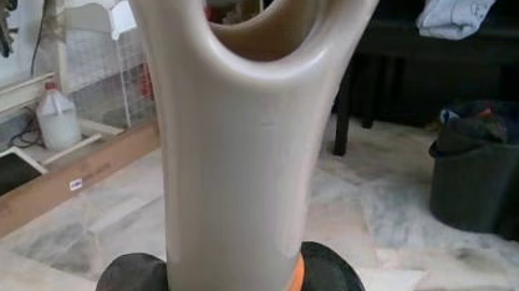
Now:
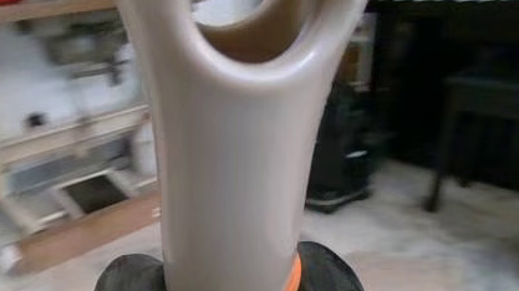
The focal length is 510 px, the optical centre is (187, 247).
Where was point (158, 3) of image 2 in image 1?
moved
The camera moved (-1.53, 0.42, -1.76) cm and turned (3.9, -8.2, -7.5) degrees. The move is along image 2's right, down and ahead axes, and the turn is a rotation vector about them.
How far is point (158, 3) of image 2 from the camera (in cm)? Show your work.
Match in image 1: it moved, so can't triangulate
Depth by eye ~ 7.3 cm
